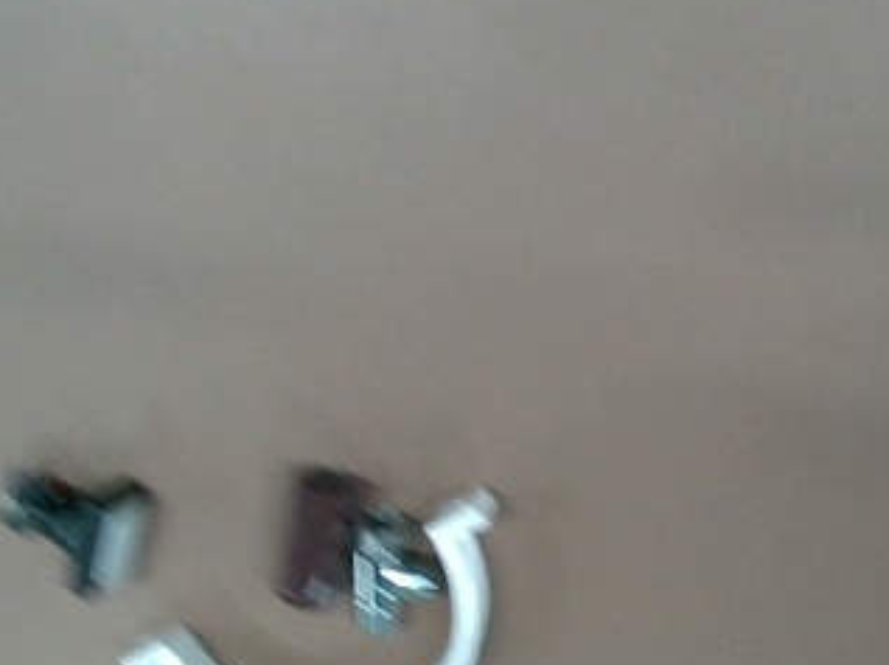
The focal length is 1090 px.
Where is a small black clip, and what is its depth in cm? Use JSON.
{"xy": [79, 520], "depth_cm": 50.0}
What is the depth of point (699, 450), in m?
0.494
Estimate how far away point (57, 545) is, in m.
0.506
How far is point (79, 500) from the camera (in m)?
0.511
